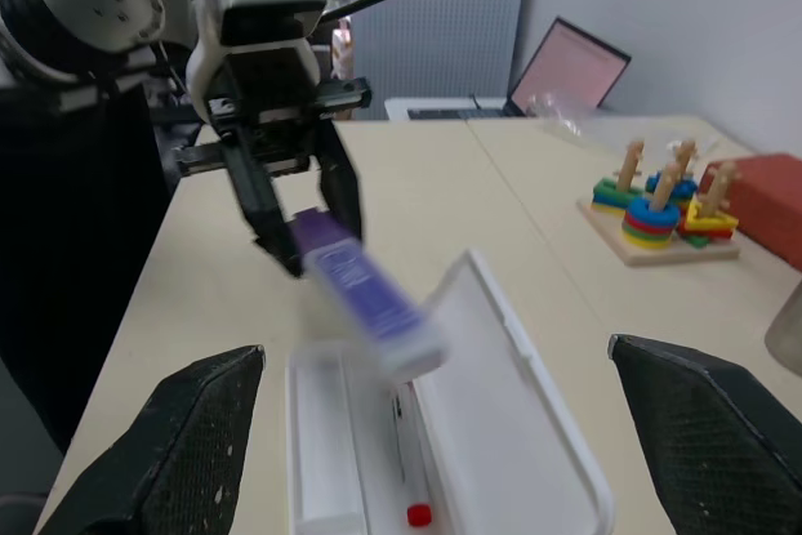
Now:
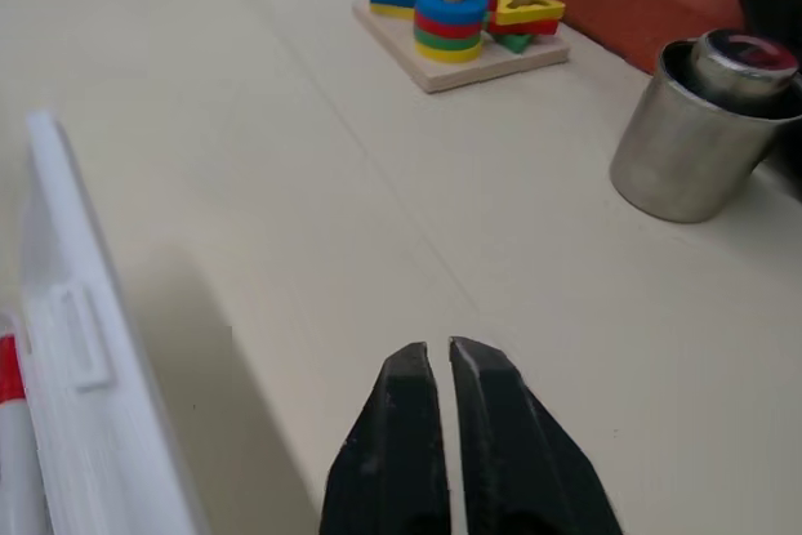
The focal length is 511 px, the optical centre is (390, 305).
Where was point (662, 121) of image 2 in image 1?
out of view
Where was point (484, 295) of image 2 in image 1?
hidden
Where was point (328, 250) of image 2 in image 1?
[556, 349]
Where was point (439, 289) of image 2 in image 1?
hidden
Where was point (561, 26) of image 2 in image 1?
[736, 234]
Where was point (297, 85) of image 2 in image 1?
[536, 248]
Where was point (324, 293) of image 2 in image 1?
[554, 372]
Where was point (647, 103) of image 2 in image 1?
[797, 295]
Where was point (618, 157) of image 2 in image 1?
[772, 329]
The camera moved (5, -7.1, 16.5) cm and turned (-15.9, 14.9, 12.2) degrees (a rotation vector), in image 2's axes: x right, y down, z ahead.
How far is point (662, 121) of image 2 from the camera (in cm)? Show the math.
Same point in image 1: out of view, so can't triangulate
Depth by eye: about 27.5 cm
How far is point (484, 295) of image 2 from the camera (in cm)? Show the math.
Same point in image 1: hidden, so can't triangulate
Depth by eye: about 25.8 cm
